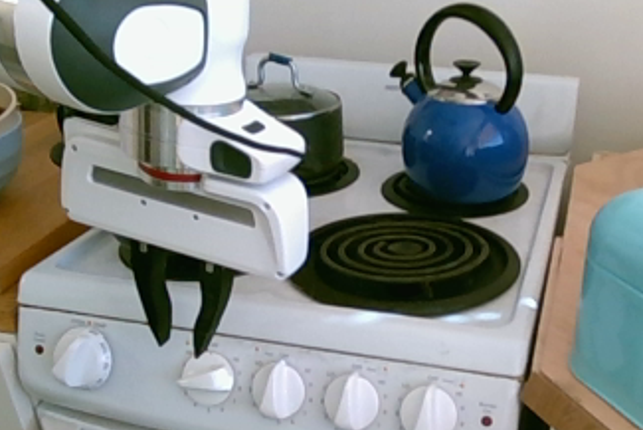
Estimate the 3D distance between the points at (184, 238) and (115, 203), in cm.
6.2
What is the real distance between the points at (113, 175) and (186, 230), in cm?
7.0
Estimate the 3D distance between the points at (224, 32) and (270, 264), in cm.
16.4
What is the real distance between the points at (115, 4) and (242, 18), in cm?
11.9
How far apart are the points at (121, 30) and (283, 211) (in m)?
0.165
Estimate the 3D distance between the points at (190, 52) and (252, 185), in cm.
10.3
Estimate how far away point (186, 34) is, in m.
0.462
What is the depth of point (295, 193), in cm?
56.3
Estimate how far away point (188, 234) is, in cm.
58.7
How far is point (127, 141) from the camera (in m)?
0.545
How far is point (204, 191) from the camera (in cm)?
56.9
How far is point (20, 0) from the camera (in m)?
0.414
